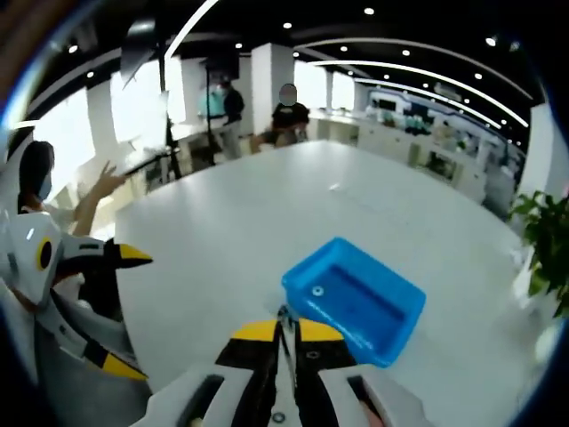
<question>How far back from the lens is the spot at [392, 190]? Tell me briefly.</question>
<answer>Looking through the camera, the spot at [392, 190] is about 547 millimeters away.</answer>
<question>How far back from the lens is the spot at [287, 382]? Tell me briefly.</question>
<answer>Looking through the camera, the spot at [287, 382] is about 165 millimeters away.</answer>
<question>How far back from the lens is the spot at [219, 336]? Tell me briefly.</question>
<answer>Looking through the camera, the spot at [219, 336] is about 208 millimeters away.</answer>
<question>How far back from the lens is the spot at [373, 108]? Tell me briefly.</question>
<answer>Looking through the camera, the spot at [373, 108] is about 3736 millimeters away.</answer>
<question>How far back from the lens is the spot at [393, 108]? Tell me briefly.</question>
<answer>Looking through the camera, the spot at [393, 108] is about 3389 millimeters away.</answer>
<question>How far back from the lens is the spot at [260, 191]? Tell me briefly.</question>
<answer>Looking through the camera, the spot at [260, 191] is about 510 millimeters away.</answer>
